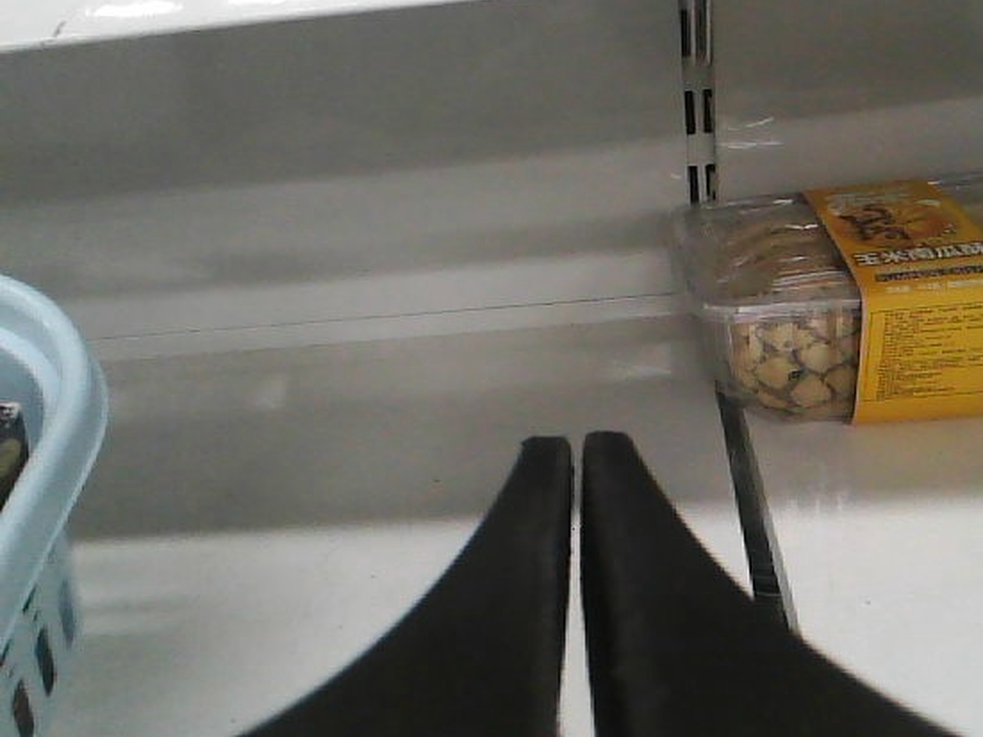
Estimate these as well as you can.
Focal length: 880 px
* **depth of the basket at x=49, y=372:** 25.8 cm
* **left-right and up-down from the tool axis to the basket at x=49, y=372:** 15.2 cm to the left, 4.6 cm down
